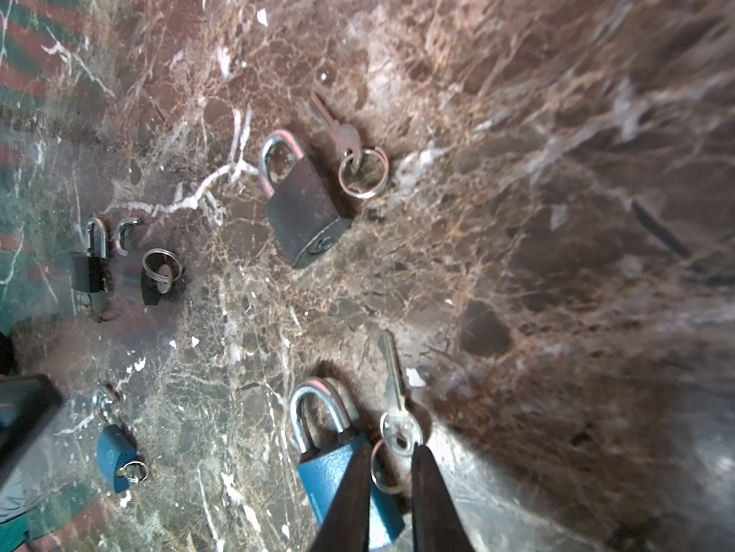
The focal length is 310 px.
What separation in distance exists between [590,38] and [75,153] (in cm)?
37.6

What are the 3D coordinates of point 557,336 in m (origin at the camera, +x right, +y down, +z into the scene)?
(0.053, 0.016, 0.082)

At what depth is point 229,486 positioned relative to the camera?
0.602ft

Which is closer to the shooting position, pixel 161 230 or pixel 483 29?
pixel 483 29

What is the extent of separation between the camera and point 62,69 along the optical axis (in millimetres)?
288

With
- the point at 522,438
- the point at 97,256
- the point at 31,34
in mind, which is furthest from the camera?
the point at 31,34

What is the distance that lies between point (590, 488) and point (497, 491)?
2.6 centimetres

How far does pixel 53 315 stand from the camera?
0.36 m

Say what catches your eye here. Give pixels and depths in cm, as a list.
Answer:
- blue padlock [327, 473]: 11.7 cm
- black padlock [304, 210]: 11.9 cm

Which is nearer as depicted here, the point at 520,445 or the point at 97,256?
the point at 520,445

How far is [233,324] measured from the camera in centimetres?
17.1

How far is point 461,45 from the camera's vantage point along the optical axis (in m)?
0.09

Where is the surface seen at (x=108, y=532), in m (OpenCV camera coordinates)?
(-0.259, 0.240, 0.319)

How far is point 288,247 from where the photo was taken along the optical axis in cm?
12.5

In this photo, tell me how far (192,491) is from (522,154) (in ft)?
0.86

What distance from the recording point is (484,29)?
0.09 metres

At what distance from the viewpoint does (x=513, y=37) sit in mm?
85

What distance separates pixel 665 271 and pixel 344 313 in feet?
0.33
